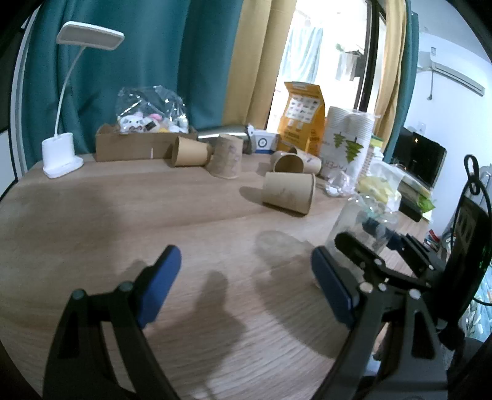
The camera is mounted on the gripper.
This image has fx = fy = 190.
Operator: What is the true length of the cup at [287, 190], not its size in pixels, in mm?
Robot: 86 mm
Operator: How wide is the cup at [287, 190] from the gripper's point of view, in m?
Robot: 0.060 m
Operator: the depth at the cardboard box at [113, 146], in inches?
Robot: 13.7 in
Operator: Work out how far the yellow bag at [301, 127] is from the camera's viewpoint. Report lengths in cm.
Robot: 52.6 cm
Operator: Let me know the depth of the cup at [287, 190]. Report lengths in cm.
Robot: 30.7 cm
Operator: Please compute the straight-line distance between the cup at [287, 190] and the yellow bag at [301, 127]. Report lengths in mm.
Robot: 316 mm
